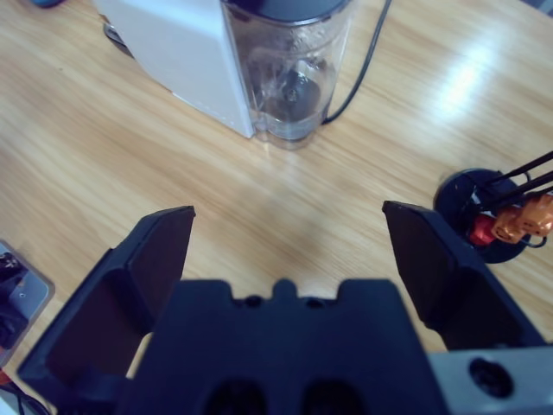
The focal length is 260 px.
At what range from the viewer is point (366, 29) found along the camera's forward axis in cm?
35.2

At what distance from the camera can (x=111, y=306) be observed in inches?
2.84

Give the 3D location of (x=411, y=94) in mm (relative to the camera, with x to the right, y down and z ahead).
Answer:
(166, -162, 331)

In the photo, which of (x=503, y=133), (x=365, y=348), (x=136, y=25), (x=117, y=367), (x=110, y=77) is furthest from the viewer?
(x=110, y=77)

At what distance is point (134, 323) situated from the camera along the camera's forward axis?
82 mm

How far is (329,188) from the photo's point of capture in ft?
1.009

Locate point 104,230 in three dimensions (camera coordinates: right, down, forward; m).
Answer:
(-0.212, 0.013, 0.302)

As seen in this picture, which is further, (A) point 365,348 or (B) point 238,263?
(B) point 238,263

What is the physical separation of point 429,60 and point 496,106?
0.106 m

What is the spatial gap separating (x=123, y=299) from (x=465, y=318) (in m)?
0.102

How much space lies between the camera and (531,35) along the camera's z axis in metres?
0.347

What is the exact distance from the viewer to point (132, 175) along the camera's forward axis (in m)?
0.316

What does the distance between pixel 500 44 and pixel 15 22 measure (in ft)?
2.422

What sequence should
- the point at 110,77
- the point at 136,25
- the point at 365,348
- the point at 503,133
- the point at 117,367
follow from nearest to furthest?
1. the point at 365,348
2. the point at 117,367
3. the point at 136,25
4. the point at 503,133
5. the point at 110,77

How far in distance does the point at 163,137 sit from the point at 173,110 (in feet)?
0.129

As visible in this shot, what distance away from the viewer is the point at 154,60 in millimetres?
284

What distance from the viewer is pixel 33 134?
1.089 feet

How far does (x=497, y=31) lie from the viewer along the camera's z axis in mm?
349

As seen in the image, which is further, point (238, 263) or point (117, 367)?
point (238, 263)

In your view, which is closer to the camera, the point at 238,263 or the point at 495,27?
the point at 238,263

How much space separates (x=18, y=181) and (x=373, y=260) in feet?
1.478

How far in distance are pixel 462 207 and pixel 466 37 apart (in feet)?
0.822

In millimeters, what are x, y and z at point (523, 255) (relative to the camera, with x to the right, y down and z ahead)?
(271, 40, 285)
